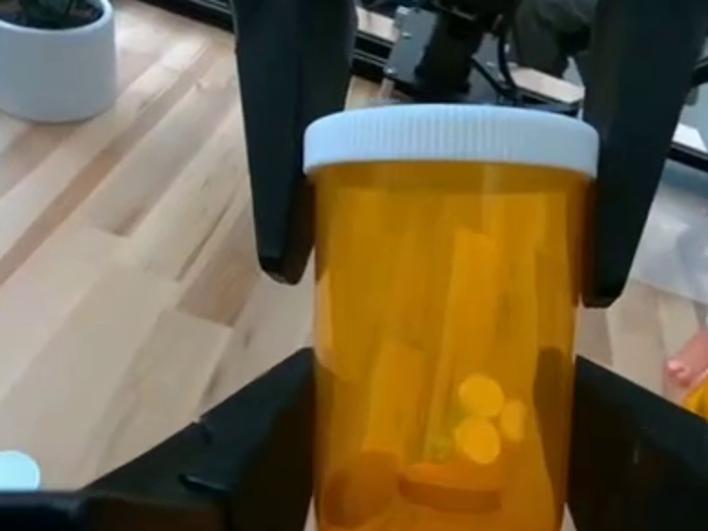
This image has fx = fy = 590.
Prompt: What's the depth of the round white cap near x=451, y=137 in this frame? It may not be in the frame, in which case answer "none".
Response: 0.08 meters

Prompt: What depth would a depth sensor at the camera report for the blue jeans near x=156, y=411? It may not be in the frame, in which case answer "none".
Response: none

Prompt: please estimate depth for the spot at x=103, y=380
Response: 0.34 meters

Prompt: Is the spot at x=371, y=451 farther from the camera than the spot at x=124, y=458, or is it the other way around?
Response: the spot at x=124, y=458

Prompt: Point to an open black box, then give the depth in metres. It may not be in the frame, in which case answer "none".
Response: none

